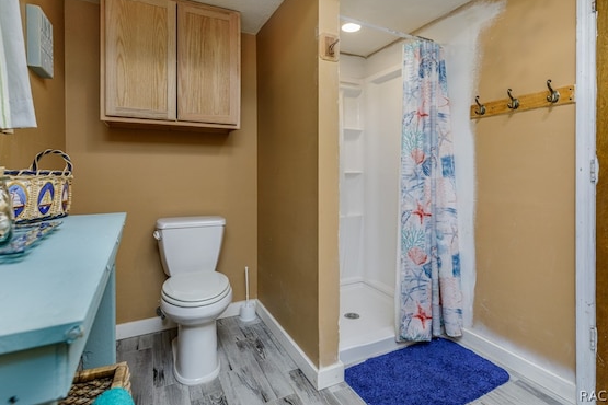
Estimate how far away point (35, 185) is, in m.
0.99
